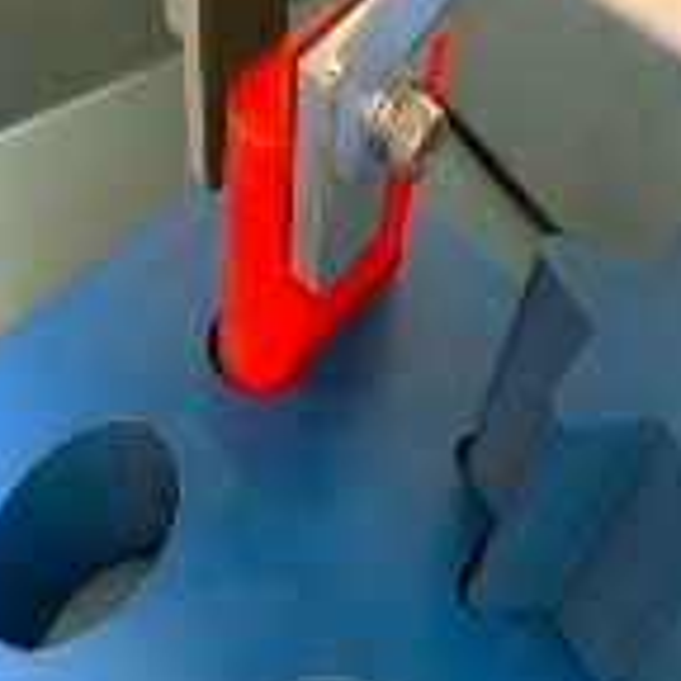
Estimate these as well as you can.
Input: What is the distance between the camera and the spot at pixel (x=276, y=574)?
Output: About 5.7 in.
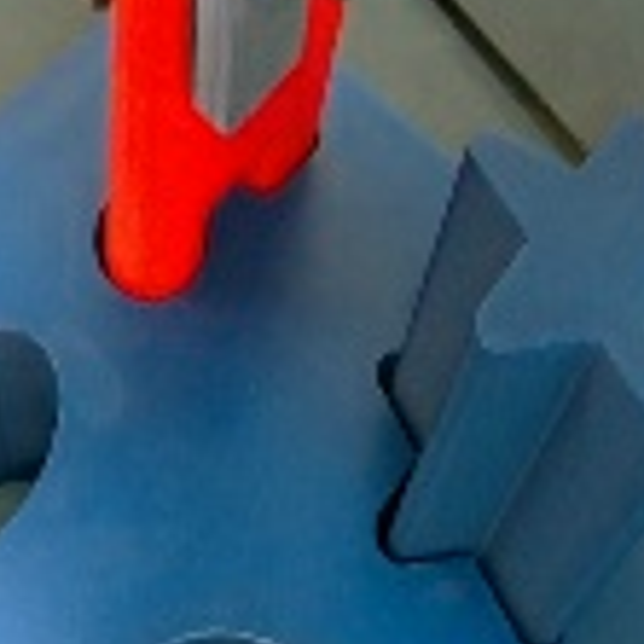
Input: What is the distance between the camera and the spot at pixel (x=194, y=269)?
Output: About 7.2 in.
